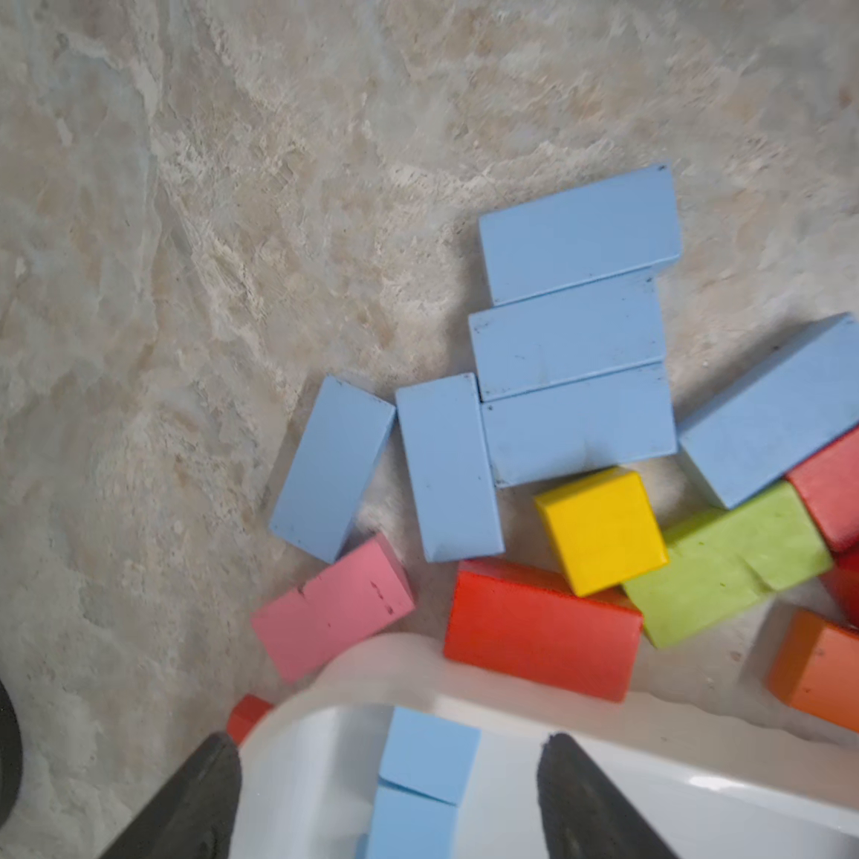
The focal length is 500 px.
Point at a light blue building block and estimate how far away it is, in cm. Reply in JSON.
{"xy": [829, 379], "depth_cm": 15.2}
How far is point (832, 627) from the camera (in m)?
0.16
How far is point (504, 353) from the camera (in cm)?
16.5
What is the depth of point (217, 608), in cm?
20.3
